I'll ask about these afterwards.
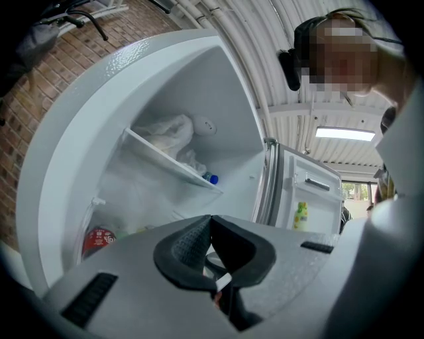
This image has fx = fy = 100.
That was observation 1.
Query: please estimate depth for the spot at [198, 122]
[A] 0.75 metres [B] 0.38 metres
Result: [B] 0.38 metres
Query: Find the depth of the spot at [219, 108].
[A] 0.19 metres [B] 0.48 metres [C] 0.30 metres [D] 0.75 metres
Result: [C] 0.30 metres
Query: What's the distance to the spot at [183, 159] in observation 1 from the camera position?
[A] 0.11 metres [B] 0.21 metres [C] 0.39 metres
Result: [C] 0.39 metres
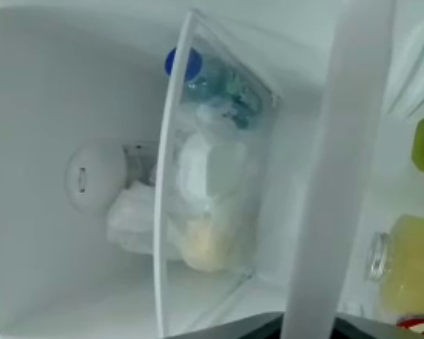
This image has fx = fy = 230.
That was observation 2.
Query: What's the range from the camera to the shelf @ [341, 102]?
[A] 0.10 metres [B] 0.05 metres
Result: [B] 0.05 metres
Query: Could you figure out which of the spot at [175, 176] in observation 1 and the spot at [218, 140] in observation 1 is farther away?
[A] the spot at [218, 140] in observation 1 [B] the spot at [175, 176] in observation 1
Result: [B] the spot at [175, 176] in observation 1
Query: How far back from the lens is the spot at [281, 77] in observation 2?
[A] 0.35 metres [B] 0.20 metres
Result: [A] 0.35 metres
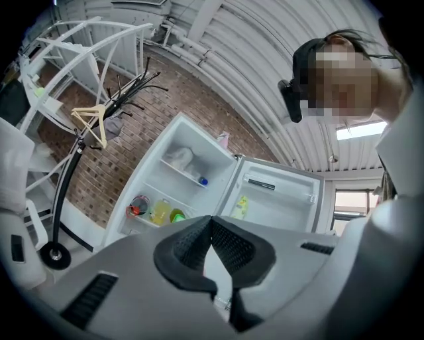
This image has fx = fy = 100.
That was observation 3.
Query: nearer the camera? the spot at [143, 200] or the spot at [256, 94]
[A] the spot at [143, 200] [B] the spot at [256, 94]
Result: [A] the spot at [143, 200]
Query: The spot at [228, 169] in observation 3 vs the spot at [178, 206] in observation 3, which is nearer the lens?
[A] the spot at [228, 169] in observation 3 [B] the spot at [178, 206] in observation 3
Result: [A] the spot at [228, 169] in observation 3
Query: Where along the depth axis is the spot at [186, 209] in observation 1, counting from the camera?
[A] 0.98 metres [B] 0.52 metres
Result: [B] 0.52 metres
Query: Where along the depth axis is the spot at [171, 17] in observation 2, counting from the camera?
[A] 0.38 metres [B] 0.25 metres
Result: [B] 0.25 metres
